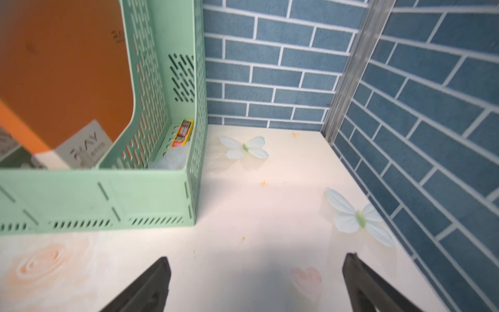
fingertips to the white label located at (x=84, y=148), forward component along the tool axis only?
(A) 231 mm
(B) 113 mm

B

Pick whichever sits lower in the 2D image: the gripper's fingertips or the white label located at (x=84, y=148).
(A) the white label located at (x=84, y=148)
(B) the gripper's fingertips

B

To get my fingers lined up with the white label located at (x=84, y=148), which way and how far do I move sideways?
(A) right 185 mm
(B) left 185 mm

B

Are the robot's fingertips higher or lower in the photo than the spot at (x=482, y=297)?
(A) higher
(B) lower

A

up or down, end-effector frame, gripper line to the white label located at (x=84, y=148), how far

up 14 mm

